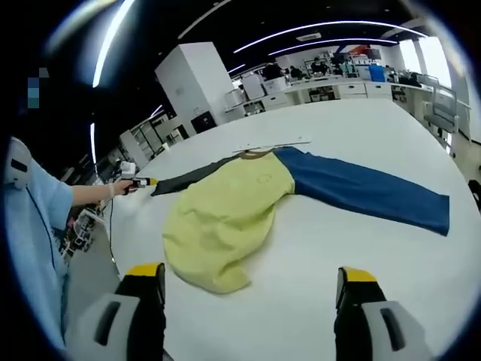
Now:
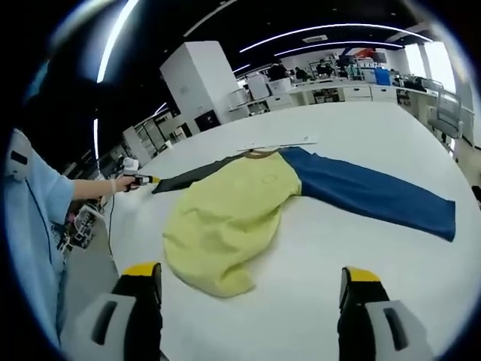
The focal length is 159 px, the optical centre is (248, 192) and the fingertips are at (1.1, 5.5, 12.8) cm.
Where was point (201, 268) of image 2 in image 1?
[200, 266]
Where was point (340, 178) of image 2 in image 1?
[333, 176]
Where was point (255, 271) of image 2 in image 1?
[251, 268]
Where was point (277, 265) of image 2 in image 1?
[272, 262]
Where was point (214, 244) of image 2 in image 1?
[212, 242]
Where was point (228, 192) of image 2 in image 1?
[224, 192]
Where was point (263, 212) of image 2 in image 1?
[258, 211]
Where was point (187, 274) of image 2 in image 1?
[186, 273]
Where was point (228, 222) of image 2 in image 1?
[224, 222]
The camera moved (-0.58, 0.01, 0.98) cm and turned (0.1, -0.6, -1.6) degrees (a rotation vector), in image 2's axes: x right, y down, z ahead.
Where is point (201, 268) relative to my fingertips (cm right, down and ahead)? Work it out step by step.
Same point in image 1: (200, 266)
Lens distortion: too large to triangulate
Depth by eye ≈ 21.1 cm
Right of the camera ≈ -7.0 cm
Down from the camera ≈ 11.5 cm
Offset = (right, down, depth) - fingertips = (-7.0, 11.5, 21.1) - (1.1, 5.5, 12.8) = (-8.1, 6.0, 8.3) cm
If I closed now, would that point be between the fingertips? no
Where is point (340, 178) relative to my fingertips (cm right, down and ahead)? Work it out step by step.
Same point in image 1: (333, 176)
Lens distortion: too large to triangulate
Depth by eye ≈ 26.0 cm
Right of the camera ≈ 17.2 cm
Down from the camera ≈ -2.6 cm
Offset = (right, down, depth) - fingertips = (17.2, -2.6, 26.0) - (1.1, 5.5, 12.8) = (16.1, -8.1, 13.2) cm
If I closed now, would that point be between the fingertips? no
